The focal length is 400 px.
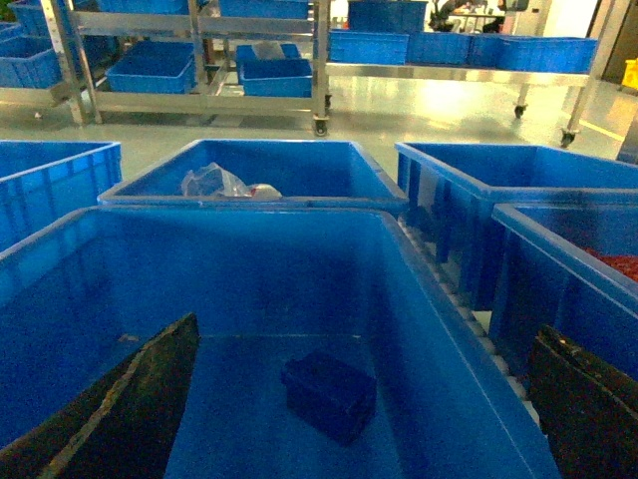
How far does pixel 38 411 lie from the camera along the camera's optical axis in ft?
1.074

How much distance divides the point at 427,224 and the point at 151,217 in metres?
0.468

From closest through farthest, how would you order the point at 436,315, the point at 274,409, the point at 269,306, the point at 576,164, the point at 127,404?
the point at 127,404, the point at 436,315, the point at 274,409, the point at 269,306, the point at 576,164

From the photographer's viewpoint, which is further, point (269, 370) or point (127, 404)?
point (269, 370)

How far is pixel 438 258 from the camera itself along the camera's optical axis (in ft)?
2.123

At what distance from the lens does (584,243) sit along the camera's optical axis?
1.559 feet

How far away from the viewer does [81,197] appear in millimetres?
700

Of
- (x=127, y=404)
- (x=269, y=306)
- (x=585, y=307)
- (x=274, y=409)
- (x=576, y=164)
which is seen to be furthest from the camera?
(x=576, y=164)

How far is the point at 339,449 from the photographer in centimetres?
34.0

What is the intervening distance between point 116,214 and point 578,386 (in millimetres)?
433

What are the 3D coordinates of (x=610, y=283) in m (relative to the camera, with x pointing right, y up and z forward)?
(0.196, -0.025, 0.280)

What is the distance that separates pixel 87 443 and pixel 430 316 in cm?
21.7

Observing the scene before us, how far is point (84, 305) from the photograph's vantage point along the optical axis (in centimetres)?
39.2

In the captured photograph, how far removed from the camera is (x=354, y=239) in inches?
16.99

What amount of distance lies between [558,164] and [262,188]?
2.036 ft

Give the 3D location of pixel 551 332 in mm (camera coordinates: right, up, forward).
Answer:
(54, -21, 98)

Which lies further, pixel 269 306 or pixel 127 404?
pixel 269 306

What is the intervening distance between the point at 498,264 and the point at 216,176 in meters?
0.454

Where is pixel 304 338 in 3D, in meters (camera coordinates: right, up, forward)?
(-0.028, -0.105, 0.464)

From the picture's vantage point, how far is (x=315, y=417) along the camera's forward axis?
35.3cm

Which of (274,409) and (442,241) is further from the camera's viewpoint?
(442,241)

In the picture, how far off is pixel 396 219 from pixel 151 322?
0.995ft

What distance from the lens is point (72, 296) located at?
372 mm
